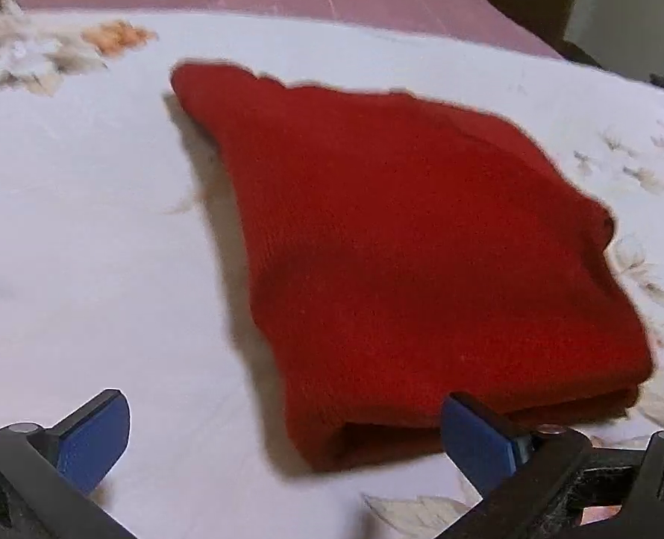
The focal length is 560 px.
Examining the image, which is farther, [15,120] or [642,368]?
[15,120]

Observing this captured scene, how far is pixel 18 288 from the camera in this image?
23.5 centimetres

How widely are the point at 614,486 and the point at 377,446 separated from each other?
5.39 inches

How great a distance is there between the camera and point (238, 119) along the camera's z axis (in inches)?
13.18

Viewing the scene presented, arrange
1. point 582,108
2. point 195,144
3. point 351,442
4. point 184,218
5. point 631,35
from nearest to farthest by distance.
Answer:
1. point 351,442
2. point 184,218
3. point 195,144
4. point 582,108
5. point 631,35

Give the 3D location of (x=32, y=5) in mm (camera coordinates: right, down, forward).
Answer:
(-871, -789, 1338)

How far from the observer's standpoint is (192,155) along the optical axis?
34.1 centimetres

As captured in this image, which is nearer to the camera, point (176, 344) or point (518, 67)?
point (176, 344)

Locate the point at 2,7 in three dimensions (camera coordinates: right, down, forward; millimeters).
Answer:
(-803, -657, 1089)

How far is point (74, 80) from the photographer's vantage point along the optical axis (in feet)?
1.296

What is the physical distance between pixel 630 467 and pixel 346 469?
137 millimetres

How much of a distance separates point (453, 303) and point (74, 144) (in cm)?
26.1

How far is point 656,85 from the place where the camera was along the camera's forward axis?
6.980ft

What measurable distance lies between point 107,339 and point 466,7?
1.786 metres

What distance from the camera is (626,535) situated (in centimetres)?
6.4

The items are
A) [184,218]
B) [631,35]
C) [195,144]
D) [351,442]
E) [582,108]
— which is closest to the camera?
[351,442]

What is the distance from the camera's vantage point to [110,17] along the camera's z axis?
0.498 metres

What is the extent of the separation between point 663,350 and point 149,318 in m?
0.282

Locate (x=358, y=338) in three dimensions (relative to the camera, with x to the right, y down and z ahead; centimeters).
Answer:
(1.0, 2.6, 21.0)

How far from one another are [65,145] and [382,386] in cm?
26.4

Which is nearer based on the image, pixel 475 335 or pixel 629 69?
pixel 475 335

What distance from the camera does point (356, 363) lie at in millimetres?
203

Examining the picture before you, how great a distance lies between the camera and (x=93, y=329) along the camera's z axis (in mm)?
228
